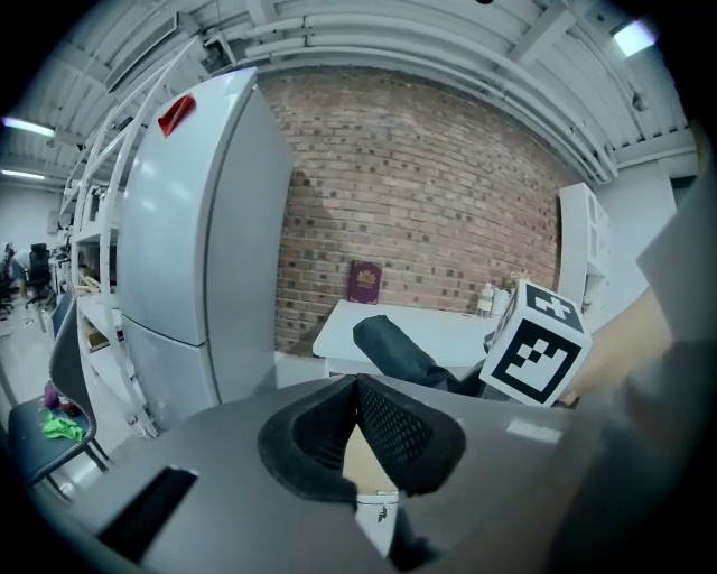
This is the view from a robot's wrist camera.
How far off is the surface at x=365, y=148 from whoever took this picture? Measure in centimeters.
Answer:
83.1 cm
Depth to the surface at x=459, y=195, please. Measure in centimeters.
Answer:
87.9 cm
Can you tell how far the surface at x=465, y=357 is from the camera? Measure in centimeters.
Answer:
39.6 cm
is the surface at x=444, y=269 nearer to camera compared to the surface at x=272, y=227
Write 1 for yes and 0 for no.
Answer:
0
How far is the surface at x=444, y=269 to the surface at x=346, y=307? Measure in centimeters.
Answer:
62.1 cm
